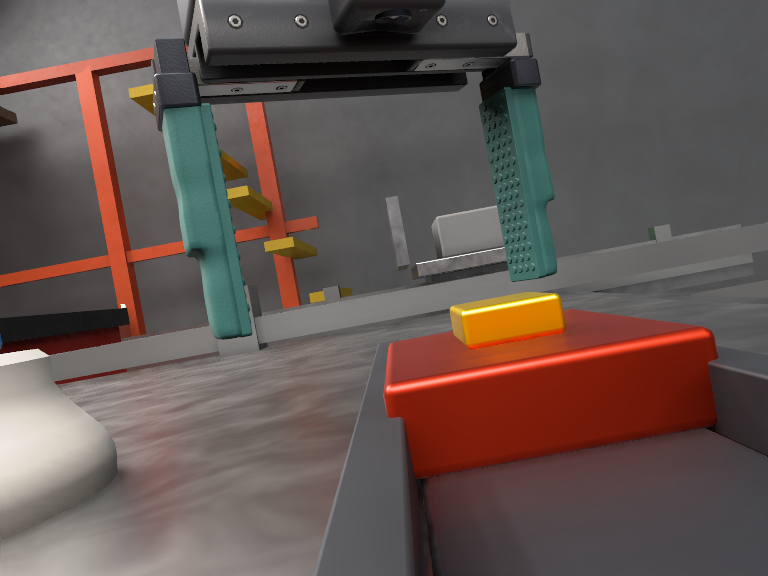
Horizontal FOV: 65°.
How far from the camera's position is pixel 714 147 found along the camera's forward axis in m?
4.20

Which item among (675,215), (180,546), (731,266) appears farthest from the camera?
(675,215)

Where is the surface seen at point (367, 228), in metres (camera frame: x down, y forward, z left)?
(-0.415, 4.240, 0.115)

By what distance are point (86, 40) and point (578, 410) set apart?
16.318 ft

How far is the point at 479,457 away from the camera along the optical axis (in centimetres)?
14.3

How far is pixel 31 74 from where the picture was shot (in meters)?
3.74

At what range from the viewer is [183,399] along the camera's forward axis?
0.49m

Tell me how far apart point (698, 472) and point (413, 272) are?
2301mm

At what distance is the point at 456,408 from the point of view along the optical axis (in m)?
0.14

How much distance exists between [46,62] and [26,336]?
12.398 feet

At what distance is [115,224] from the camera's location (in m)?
3.74

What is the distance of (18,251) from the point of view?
4.28m

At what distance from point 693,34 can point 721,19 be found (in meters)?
0.22

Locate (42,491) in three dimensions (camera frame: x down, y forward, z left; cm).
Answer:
(7.1, 21.3, 12.0)

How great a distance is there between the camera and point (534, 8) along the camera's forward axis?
4213mm

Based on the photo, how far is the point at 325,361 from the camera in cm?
57.7

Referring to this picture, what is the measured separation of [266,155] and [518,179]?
3650mm

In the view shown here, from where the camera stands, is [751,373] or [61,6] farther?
[61,6]

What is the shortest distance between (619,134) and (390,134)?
1586 mm

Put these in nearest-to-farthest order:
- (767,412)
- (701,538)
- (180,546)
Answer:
1. (701,538)
2. (767,412)
3. (180,546)

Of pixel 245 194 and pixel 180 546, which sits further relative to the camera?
pixel 245 194

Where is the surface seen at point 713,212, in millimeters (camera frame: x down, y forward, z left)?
(-522, 4196, -2276)

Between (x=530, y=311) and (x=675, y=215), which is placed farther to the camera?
(x=675, y=215)
